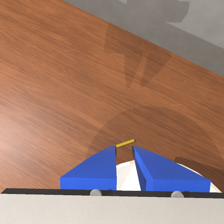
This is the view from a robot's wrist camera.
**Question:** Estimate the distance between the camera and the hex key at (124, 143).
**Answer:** 20.1 centimetres.

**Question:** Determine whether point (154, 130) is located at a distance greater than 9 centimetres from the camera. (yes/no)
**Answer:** Yes.

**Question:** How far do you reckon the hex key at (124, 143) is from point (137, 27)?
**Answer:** 49.0 centimetres.

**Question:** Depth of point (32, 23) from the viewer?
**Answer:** 25.4 centimetres.

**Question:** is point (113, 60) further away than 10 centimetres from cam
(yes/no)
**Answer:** Yes.

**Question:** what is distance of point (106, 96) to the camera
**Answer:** 22.3 centimetres.

